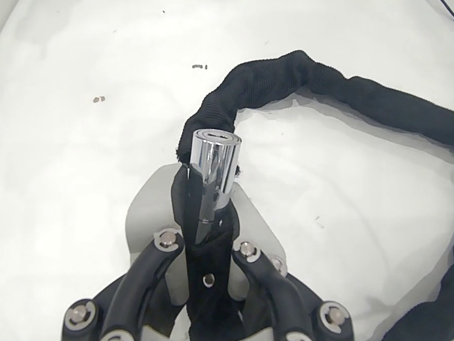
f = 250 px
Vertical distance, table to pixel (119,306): 2.6 inches
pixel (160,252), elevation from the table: 2.2 inches
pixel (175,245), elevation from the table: 2.1 inches
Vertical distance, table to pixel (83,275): 0.0 inches
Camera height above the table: 5.5 inches
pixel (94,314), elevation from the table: 2.5 inches
